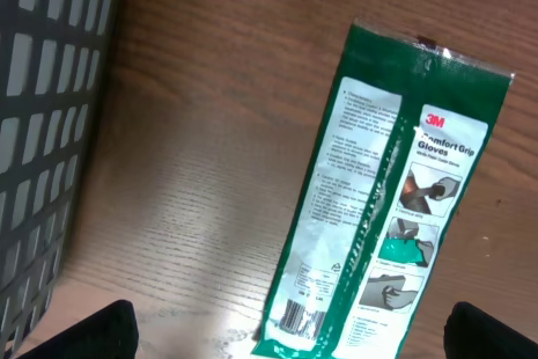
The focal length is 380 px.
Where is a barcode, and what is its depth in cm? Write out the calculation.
Pixel: (302, 321)
Endpoints: (283, 314), (320, 327)
Apparent size = sqrt((320 - 283)^2 + (327 - 314)^2) = 39 px
Actual size: about 3.6 cm
Distance = focal length * actual size / apparent size = 380 * 3.6 / 39 = 35.1 cm
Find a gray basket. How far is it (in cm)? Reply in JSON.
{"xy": [12, 34], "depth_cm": 14.7}
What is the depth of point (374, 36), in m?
0.297
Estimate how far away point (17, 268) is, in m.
0.216
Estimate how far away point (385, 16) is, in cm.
29.5
